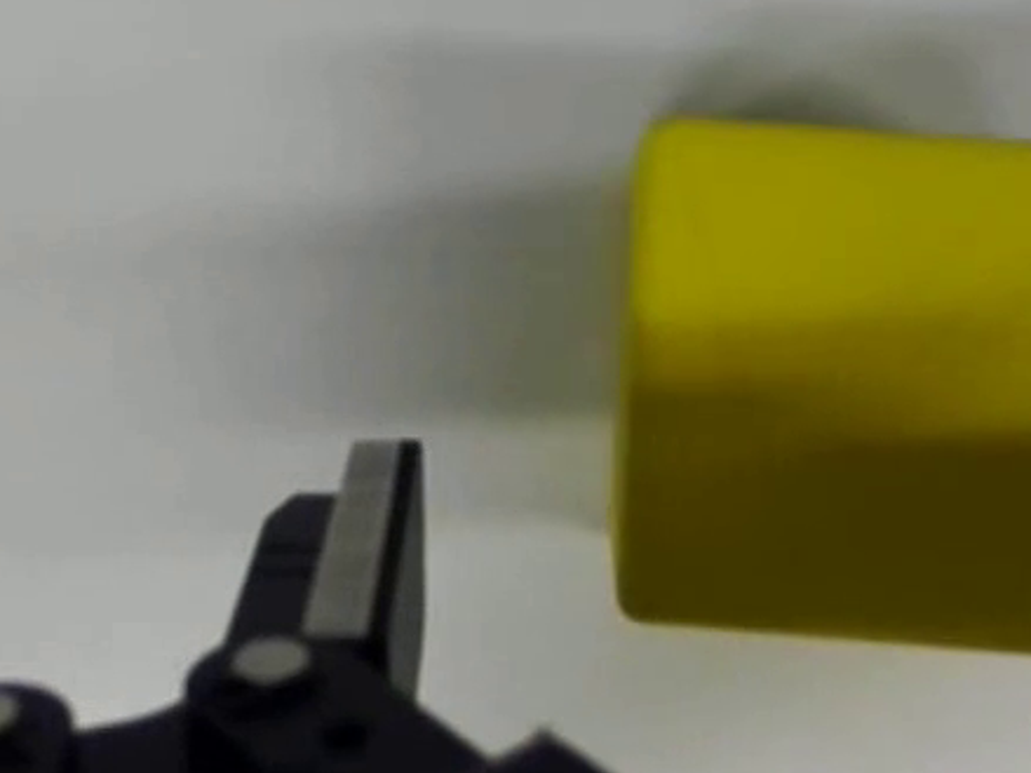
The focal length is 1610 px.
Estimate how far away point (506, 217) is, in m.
0.21
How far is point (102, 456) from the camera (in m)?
0.21
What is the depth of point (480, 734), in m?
0.21
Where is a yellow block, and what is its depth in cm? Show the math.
Position in the image: (881, 405)
Opposite edges: (863, 637), (900, 136)
Apparent size = √((900 − 863)² + (637 − 136)²) = 502 px
True size ≈ 4.9 cm
Distance from the camera = focal length × true size ÷ apparent size = 1610 × 4.9 ÷ 502 = 15.7 cm
